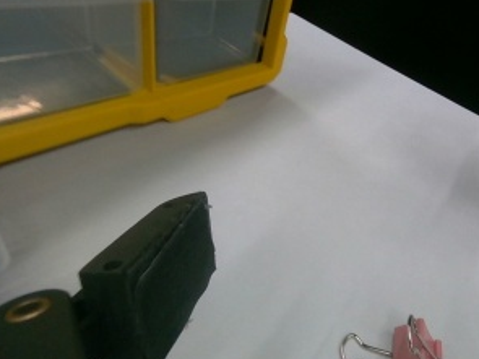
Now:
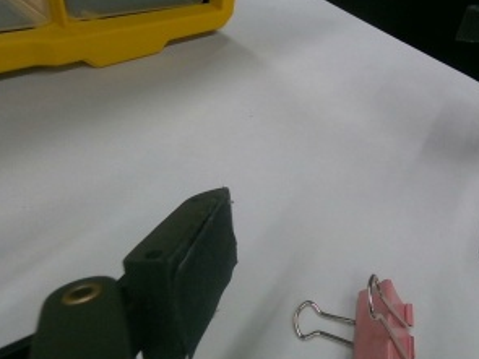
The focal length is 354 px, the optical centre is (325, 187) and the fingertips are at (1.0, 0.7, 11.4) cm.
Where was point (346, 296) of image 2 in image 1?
[383, 331]
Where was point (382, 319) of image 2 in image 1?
[418, 353]
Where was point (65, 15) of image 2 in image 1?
[154, 82]
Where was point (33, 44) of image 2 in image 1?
[129, 108]
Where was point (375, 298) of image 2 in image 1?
[412, 334]
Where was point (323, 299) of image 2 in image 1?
[364, 333]
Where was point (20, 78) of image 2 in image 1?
[115, 134]
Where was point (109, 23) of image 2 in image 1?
[185, 86]
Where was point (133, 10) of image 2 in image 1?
[203, 73]
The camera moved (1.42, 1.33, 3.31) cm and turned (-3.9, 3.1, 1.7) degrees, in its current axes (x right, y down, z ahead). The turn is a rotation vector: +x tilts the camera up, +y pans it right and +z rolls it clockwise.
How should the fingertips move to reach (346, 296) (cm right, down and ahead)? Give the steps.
Same point in image 1: (383, 331)
Lens distortion: small
Without the rotation = (383, 331) rotated by (3.9, -3.1, -1.7) degrees = (366, 301)
Parallax in x = 366 - 346 = 20 px
Pixels from centre = 366 - 325 = 41 px
Depth = (focal length · move right - pixels from centre · move ahead) / parallax = (354 · 1.42 - 41 · 3.31) / 20 = (502.68 - 135.71) / 20 = 366.97 / 20 = 18.3 cm
Right of the camera = (x - centre x) · depth / focal length = (346 - 325) · 18.3 / 354 = 1.1 cm
Down from the camera = (y - centre y) · depth / focal length = (296 - 187) · 18.3 / 354 = 5.6 cm
From the fingertips = (right, down, depth) - fingertips = (1.1, 5.6, 18.3) - (1.0, 0.7, 11.4) = (0.1, 4.9, 6.9) cm
Would closing now pinch that exact spot? no
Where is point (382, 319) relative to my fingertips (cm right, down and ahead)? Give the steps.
Same point in image 1: (418, 353)
Lens distortion: small
Without the rotation = (418, 353) rotated by (3.9, -3.1, -1.7) degrees = (400, 320)
Parallax in x = 400 - 382 = 18 px
Pixels from centre = 400 - 325 = 75 px
Depth = (focal length · move right - pixels from centre · move ahead) / parallax = (354 · 1.42 - 75 · 3.31) / 18 = (502.68 - 248.25) / 18 = 254.43 / 18 = 14.1 cm
Right of the camera = (x - centre x) · depth / focal length = (382 - 325) · 14.1 / 354 = 2.3 cm
Down from the camera = (y - centre y) · depth / focal length = (319 - 187) · 14.1 / 354 = 5.3 cm
From the fingertips = (right, down, depth) - fingertips = (2.3, 5.3, 14.1) - (1.0, 0.7, 11.4) = (1.3, 4.6, 2.7) cm
Would closing now pinch that exact spot? no
